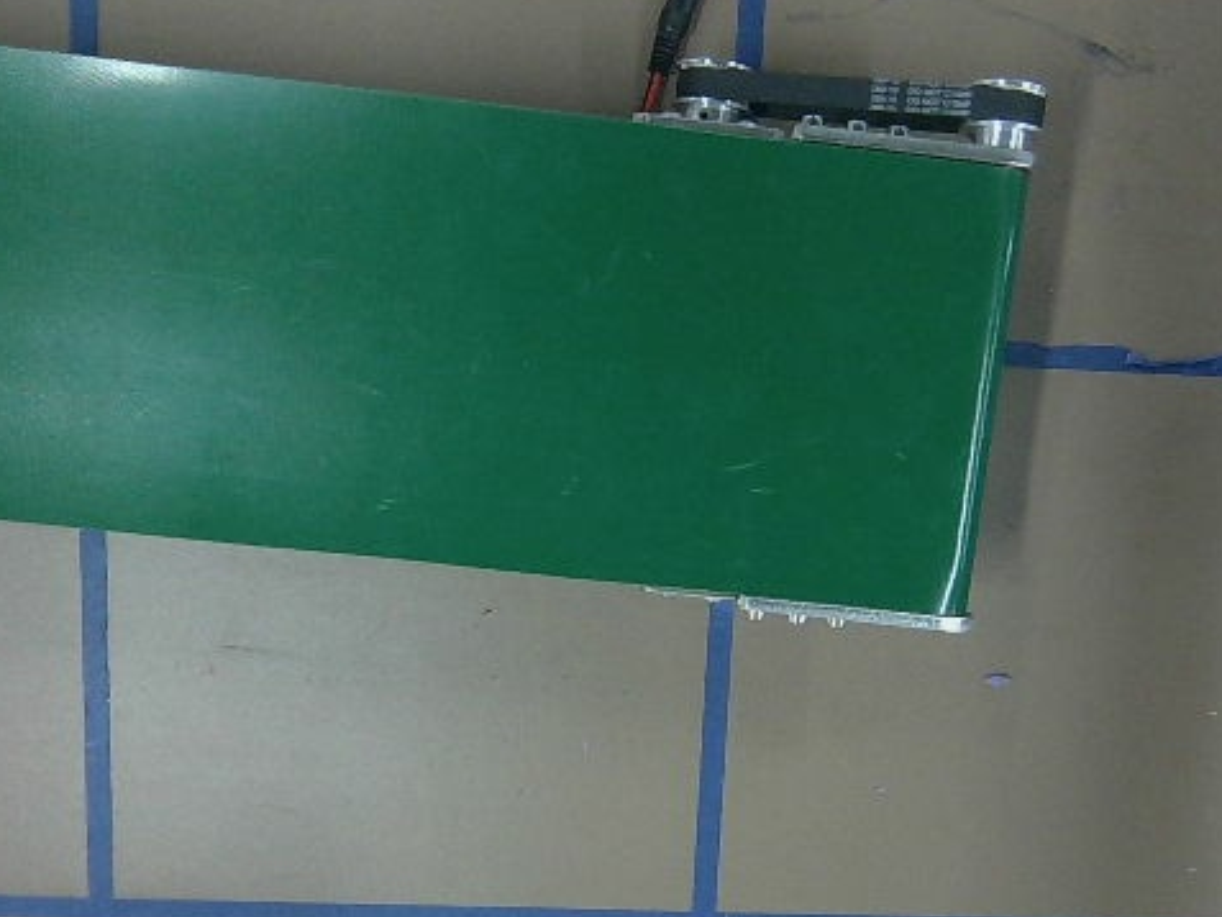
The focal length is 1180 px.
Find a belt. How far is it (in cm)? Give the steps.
Pixel: (449, 308)
Edge pixels: (413, 559), (457, 103)
Size in pixels = sqrt((457 - 413)^2 + (559 - 103)^2) = 458 px
True size: about 14.9 cm
Distance from the camera = focal length * true size / size in pixels = 1180 * 14.9 / 458 = 38.4 cm
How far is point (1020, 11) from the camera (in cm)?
44.7
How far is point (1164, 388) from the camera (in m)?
0.473
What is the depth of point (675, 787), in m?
0.488
